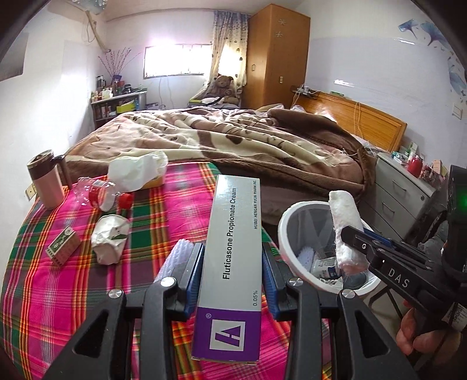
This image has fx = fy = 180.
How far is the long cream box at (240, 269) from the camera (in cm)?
10.2
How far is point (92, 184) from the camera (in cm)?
28.1
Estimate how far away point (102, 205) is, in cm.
28.5
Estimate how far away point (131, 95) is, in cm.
171.6
